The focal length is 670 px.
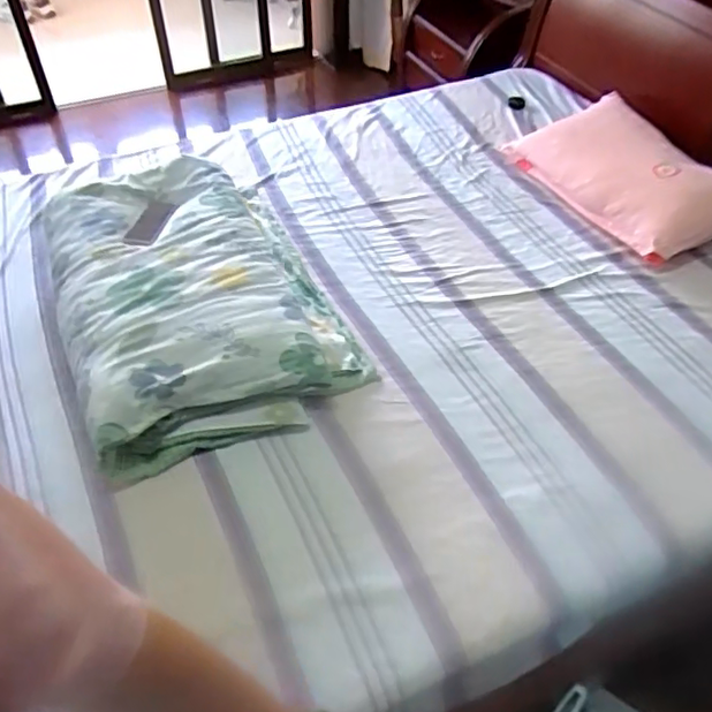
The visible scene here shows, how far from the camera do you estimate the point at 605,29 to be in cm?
214.8

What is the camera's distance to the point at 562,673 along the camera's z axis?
4.030 ft

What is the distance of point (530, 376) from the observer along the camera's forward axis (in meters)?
1.428

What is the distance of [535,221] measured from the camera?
178.7 centimetres

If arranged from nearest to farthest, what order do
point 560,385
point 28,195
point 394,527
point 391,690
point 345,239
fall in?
point 391,690 < point 394,527 < point 560,385 < point 345,239 < point 28,195

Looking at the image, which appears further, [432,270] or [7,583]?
[432,270]

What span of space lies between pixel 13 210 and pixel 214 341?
102.7 centimetres

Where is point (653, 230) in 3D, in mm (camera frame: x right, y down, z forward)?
(734, -308, 1643)

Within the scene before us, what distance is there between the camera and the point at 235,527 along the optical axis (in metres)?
1.196

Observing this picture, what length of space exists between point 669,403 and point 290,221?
1.047m

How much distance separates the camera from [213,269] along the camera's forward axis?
1.416m

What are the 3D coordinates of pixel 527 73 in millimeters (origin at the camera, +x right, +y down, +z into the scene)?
(586, -970, 2285)

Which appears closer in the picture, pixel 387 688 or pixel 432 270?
pixel 387 688

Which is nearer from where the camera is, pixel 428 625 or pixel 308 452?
pixel 428 625

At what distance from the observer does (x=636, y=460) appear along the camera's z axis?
4.284 ft

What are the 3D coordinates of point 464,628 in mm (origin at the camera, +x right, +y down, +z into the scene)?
(171, 429, 1050)

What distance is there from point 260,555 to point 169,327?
0.473 metres

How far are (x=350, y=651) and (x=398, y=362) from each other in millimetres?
615

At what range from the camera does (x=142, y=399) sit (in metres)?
1.223

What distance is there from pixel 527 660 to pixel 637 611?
0.438m

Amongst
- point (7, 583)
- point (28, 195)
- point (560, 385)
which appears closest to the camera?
point (7, 583)

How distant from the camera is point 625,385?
4.821ft

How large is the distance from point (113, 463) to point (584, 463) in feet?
2.962
